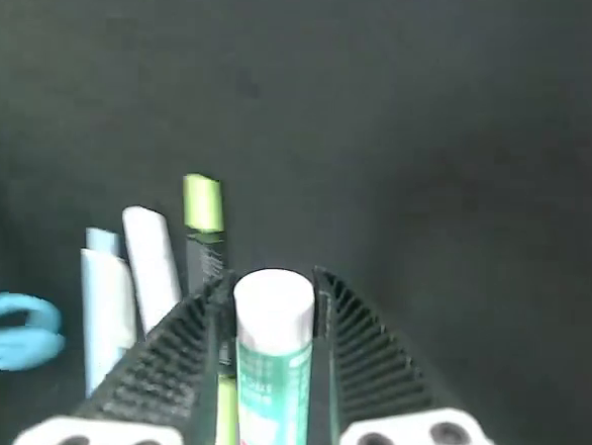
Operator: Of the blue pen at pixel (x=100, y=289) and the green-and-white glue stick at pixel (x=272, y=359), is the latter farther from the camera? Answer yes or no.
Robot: no
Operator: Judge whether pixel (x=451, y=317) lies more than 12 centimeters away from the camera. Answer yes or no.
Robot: yes
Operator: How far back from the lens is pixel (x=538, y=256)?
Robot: 23.2 centimeters
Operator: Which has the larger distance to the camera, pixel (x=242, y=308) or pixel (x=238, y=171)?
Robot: pixel (x=238, y=171)
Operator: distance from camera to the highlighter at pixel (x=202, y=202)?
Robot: 23.1 centimeters
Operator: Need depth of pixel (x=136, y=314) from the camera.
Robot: 22.8 centimeters
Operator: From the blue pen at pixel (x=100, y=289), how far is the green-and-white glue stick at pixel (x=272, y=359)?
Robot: 13.5 centimeters
